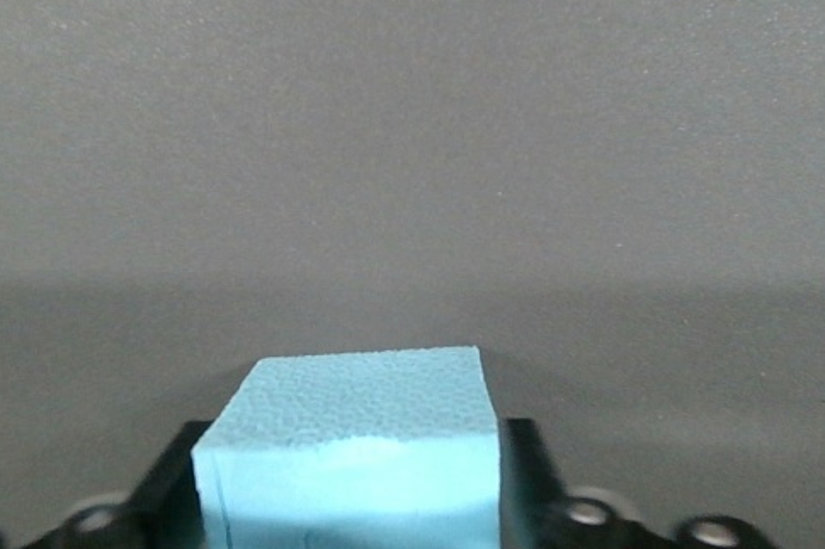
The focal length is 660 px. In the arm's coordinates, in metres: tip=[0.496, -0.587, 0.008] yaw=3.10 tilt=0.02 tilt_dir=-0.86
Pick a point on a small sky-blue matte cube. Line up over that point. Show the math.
Small sky-blue matte cube: pixel (351, 493)
Spot straight below the gripper: (361, 475)
Offset right in the image ≈ 0.000 m
Offset up in the image ≈ 0.013 m, ignoring height (the point only appears below the landing spot because of the viewpoint)
Image right, in the arm's axes = (cos(yaw), sin(yaw)) = (cos(3.10), sin(3.10)) = (-0.999, 0.042)
Image up, in the arm's axes = (-sin(yaw), cos(yaw)) = (-0.042, -0.999)
Move = offset right × image right + offset up × image up = 0.000 × (-0.999, 0.042) + 0.013 × (-0.042, -0.999) = (-0.001, -0.013) m
Target = tip + move = (0.496, -0.587) + (-0.001, -0.013) = (0.495, -0.600) m
Distance to move = √((-0.001)² + (-0.013)²) = 0.013 m
Lined up to begin with (within 0.02 m)? 0.013 < 0.02, so yes
